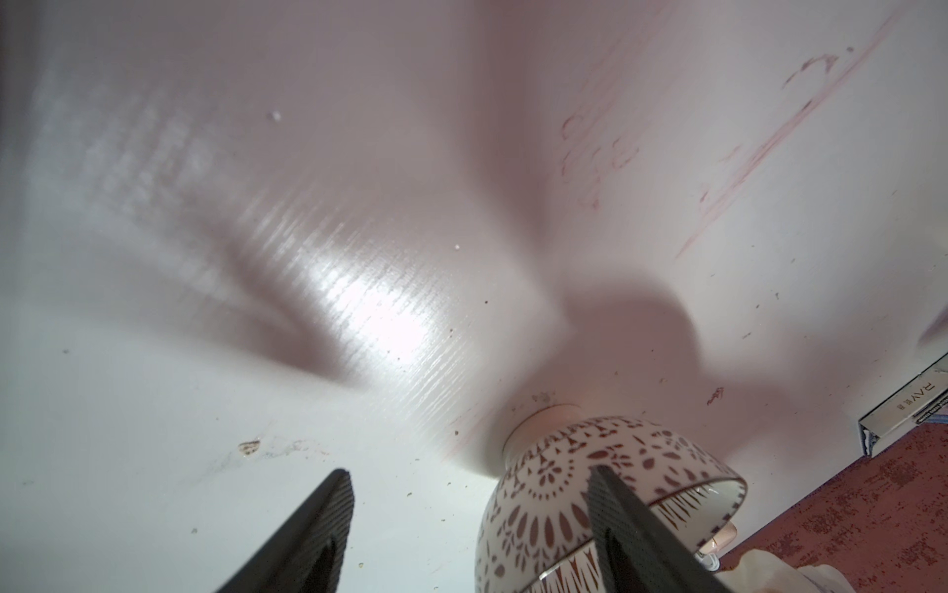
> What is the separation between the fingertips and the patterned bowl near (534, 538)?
approx 0.032 m
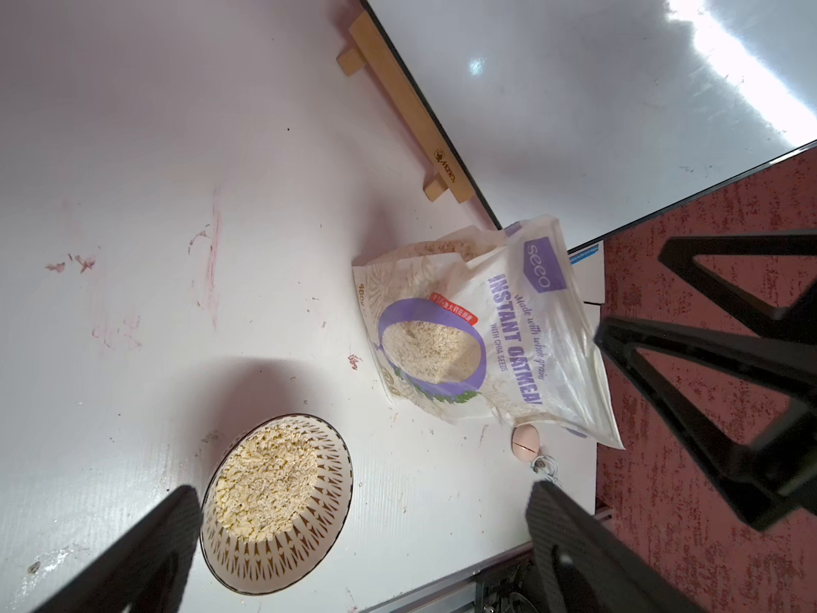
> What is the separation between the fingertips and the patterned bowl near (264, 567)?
approx 0.216 m
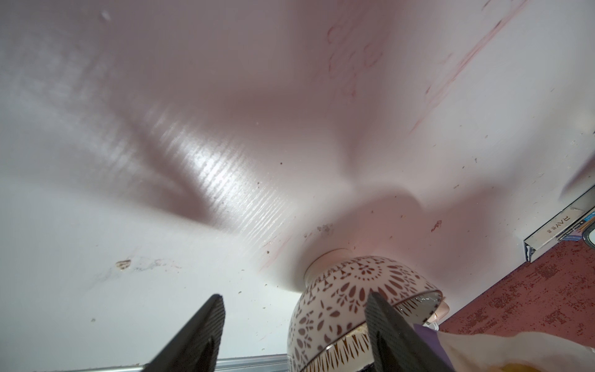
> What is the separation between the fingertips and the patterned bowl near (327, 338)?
approx 0.033 m
